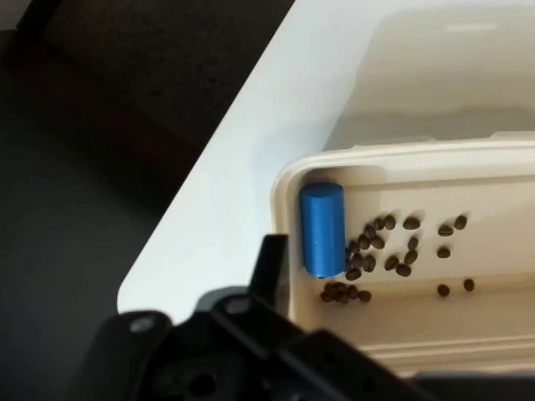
Looking at the smooth blue cylinder near (321,195), how wide is it? I need it in cm.
Just about 2.9 centimeters.
Tell me the actual length of the smooth blue cylinder near (321,195). I need it in cm.
Looks like 6.5 centimeters.
